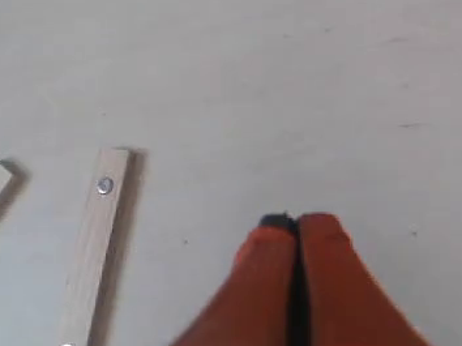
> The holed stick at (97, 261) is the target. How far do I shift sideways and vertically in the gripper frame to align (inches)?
Left: 3.8 inches; down: 4.4 inches.
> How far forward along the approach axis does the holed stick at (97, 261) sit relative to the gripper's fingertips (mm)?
About 161 millimeters.
